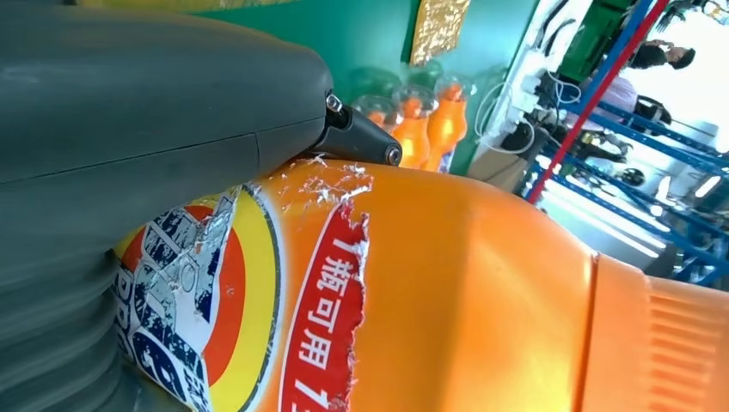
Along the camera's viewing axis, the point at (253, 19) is 277 millimetres out.
